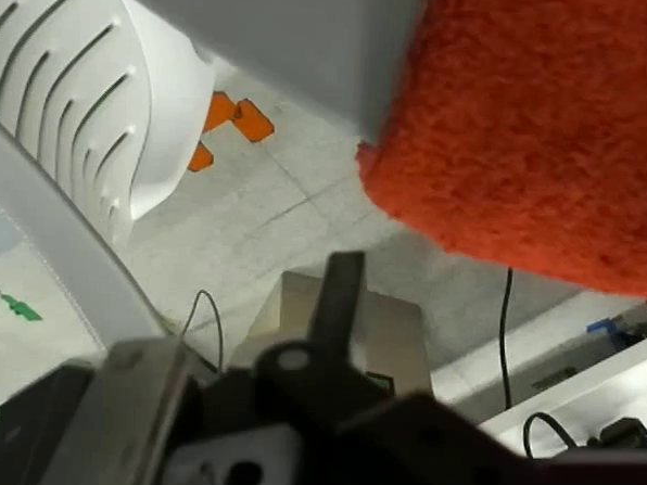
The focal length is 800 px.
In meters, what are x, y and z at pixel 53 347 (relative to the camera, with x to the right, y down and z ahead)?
(-0.472, 0.185, 1.525)

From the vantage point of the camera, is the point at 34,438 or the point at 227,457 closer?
the point at 227,457

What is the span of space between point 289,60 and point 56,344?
4.798ft

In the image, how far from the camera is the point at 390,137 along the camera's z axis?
154 mm

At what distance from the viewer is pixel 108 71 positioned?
60.8cm

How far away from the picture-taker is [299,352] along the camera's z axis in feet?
0.40

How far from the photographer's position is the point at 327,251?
1388mm

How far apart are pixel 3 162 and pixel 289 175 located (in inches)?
40.81

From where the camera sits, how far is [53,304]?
4.813ft

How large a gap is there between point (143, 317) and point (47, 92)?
0.25 m

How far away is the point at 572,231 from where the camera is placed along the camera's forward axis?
0.509 ft

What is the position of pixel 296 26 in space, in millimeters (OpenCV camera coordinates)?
(-5, -40, 149)

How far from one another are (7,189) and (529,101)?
194 millimetres

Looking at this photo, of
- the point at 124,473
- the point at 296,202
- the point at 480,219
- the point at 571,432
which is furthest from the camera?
the point at 296,202

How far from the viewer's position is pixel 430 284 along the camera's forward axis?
141.8 cm

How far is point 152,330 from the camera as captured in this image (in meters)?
0.30

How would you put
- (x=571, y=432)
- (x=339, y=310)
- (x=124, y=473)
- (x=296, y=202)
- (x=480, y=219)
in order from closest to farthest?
(x=124, y=473) < (x=339, y=310) < (x=480, y=219) < (x=571, y=432) < (x=296, y=202)

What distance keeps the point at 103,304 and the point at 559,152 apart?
20.5 centimetres

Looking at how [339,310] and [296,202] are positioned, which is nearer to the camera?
[339,310]

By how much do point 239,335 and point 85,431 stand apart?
1419 millimetres

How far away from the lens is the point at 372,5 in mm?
153

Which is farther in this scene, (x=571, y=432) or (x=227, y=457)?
(x=571, y=432)

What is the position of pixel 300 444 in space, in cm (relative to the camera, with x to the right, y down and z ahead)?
(-0.3, 2.8, 11.6)
